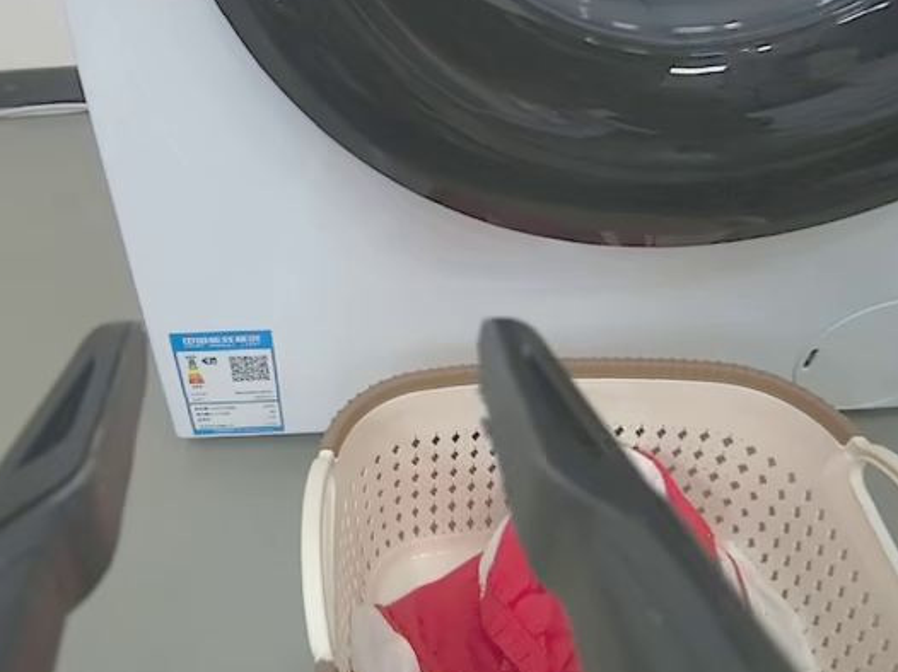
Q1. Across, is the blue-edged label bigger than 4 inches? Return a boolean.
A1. false

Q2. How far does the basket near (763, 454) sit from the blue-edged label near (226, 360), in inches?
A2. 13.5 inches

